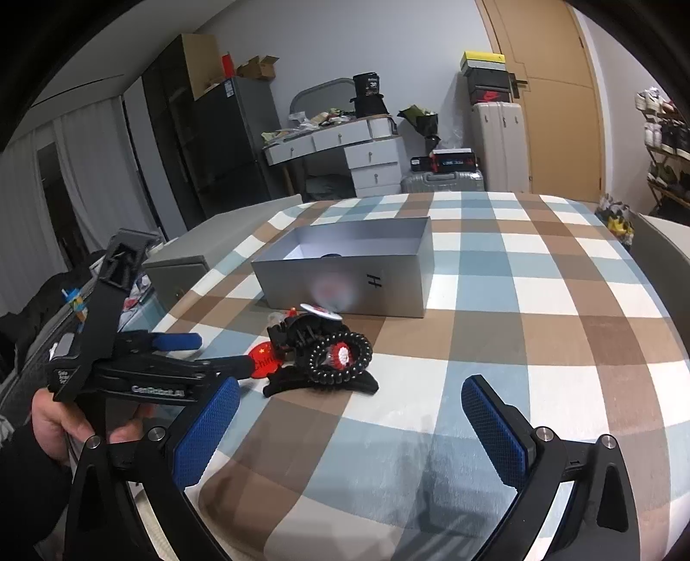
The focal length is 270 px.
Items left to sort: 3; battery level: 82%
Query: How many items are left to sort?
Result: There are 3 items left to sort.
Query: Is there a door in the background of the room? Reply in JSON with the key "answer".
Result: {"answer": "yes"}
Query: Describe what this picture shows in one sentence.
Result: A gripper is held over a table with a checked cloth, where a small pile of black and red items sits in front of an open grey box, with drawers, suitcases and a door in the room behind.
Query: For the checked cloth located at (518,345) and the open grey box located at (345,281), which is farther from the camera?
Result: The open grey box.
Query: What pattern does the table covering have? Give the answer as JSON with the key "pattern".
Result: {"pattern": "checked"}
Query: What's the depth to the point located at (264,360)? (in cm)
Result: 22.9 centimetres.
